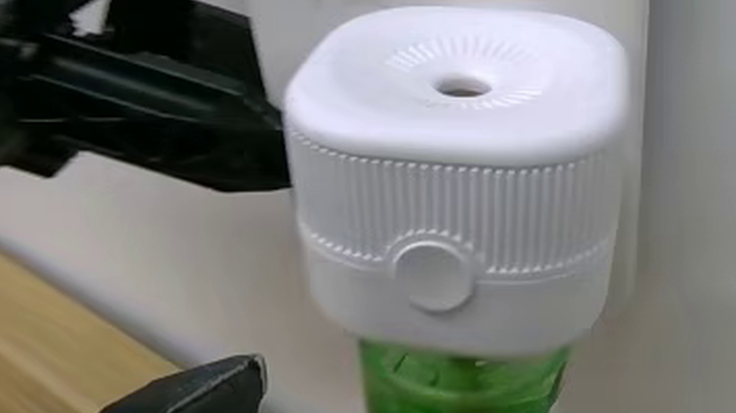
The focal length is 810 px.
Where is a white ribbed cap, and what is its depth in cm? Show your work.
Position in the image: (455, 135)
Endpoints: (295, 174), (619, 189)
Size in pixels = √((619 - 295)² + (189 - 174)²) = 324 px
Actual size ≈ 5.0 cm
Distance from the camera = focal length · actual size / size in pixels = 810 · 5.0 / 324 = 12.5 cm
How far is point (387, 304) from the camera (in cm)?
13.1
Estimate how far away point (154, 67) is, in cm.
18.4
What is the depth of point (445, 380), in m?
0.16
